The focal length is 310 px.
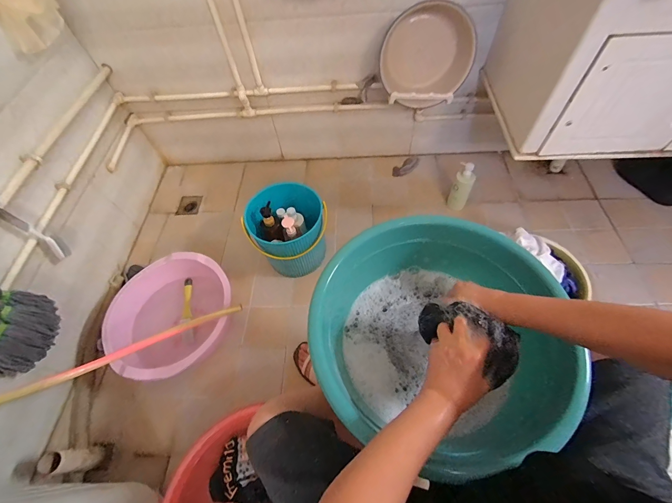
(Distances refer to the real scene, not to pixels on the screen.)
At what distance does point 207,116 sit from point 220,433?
1194mm

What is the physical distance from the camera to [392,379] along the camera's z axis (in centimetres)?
59.6

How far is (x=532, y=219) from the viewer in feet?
4.15

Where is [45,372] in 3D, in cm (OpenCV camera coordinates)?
(-86.5, 35.9, 91.9)

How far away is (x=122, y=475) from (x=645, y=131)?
170.4cm

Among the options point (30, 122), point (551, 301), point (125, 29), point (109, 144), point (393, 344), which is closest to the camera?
point (551, 301)

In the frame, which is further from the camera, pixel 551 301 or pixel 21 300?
pixel 21 300

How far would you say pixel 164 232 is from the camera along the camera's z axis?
1.34 m

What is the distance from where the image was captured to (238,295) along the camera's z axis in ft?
3.65

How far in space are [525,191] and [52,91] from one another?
1.82 m

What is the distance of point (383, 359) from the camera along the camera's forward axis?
0.62m

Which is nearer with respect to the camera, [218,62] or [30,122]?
[30,122]

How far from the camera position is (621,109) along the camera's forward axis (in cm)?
78.8

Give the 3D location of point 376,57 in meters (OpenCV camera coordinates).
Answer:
(0.141, -0.683, 1.085)

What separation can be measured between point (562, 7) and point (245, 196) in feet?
4.08

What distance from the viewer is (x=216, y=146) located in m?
1.51

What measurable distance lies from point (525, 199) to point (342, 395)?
1.36 meters

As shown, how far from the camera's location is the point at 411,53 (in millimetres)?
1075

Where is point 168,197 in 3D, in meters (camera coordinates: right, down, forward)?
(-0.779, -0.251, 1.436)

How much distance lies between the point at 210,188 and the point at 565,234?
1.53 metres

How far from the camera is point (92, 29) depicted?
1.04 metres

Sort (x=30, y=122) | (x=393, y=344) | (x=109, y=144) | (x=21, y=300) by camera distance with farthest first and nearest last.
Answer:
(x=109, y=144) → (x=30, y=122) → (x=21, y=300) → (x=393, y=344)

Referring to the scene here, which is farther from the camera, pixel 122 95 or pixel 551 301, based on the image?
pixel 122 95
